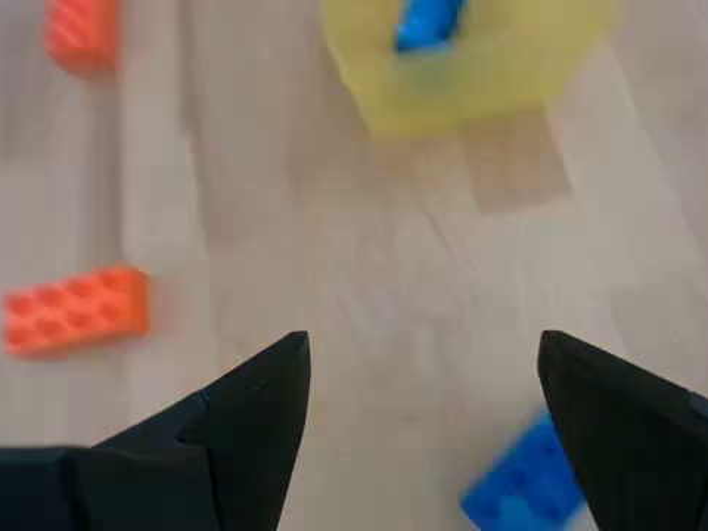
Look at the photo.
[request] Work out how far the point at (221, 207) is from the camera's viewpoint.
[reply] 257 millimetres.
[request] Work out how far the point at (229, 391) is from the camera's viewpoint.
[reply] 75 millimetres.
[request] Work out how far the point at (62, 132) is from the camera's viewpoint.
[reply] 288 millimetres.
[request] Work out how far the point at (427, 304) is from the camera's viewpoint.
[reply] 224 millimetres.
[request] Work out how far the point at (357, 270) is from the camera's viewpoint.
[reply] 235 millimetres.
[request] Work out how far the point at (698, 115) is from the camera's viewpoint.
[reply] 233 millimetres.
